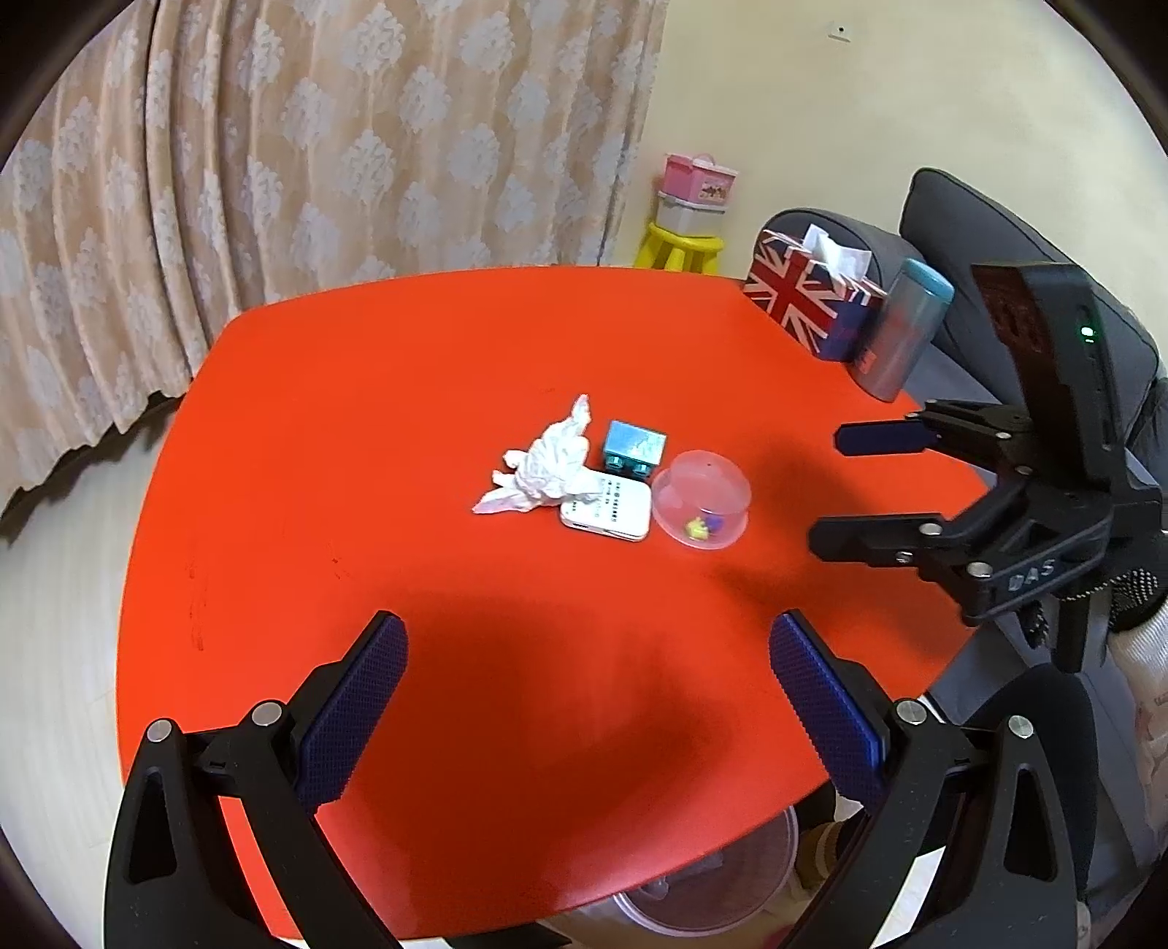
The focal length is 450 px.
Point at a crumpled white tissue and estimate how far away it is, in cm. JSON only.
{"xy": [544, 467], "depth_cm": 21.8}
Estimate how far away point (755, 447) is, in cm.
31.3
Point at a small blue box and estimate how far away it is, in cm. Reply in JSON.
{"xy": [634, 447], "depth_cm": 24.4}
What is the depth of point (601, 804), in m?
0.148
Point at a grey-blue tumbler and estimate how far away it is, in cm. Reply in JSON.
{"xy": [905, 328], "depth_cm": 35.5}
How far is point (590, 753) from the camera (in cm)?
16.3
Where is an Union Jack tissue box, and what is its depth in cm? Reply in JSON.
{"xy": [803, 299], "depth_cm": 43.6}
